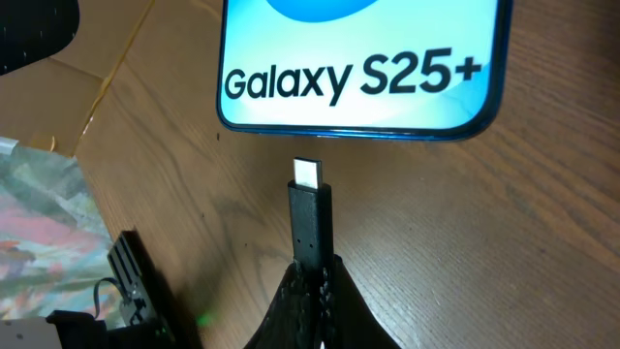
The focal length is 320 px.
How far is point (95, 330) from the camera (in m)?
0.344
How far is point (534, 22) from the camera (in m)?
0.276
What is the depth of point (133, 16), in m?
0.690
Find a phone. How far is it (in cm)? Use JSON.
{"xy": [345, 68], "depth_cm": 7.3}
